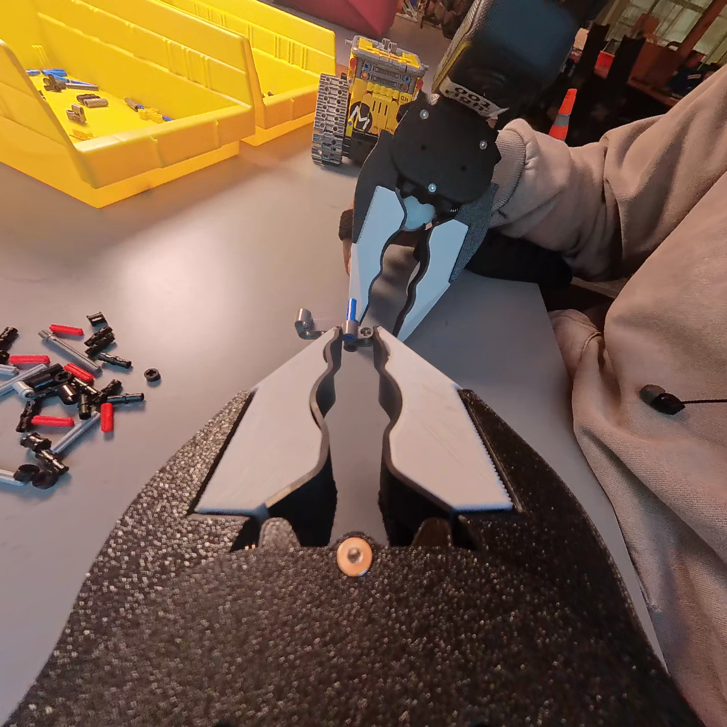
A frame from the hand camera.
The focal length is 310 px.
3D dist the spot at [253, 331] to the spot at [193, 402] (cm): 6.5
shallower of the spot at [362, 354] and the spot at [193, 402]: spot at [193, 402]
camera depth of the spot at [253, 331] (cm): 22.1
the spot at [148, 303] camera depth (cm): 21.4
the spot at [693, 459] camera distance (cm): 16.8
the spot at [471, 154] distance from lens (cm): 20.3
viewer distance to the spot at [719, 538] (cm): 14.9
